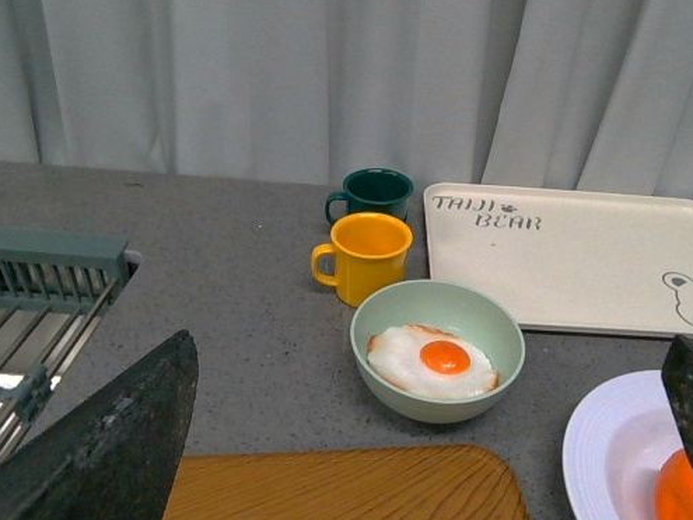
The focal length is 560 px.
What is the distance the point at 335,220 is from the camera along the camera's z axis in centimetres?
64.9

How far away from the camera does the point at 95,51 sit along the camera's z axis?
26.72 inches

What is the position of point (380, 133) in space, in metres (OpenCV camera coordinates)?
(0.043, -0.160, 0.707)

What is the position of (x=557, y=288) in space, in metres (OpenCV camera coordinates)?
(0.223, 0.029, 0.578)

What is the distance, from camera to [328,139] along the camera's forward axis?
0.72 metres

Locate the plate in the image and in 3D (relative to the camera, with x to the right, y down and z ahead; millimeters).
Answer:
[612,457], at (186, 138, 383)

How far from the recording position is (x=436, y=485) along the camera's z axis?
0.38 metres

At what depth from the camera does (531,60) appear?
0.62 metres

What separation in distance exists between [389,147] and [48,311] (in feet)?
1.45

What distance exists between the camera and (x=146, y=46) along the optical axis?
2.248ft

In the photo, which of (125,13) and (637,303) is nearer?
(637,303)

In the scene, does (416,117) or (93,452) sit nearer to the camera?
(93,452)

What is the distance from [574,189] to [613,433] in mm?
422

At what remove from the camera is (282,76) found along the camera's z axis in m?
0.67

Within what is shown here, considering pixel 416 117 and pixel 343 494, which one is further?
pixel 416 117

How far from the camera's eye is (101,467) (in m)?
0.07

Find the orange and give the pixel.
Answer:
[683,513]

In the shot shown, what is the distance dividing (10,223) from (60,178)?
4.58 inches

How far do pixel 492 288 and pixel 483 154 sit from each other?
222 millimetres
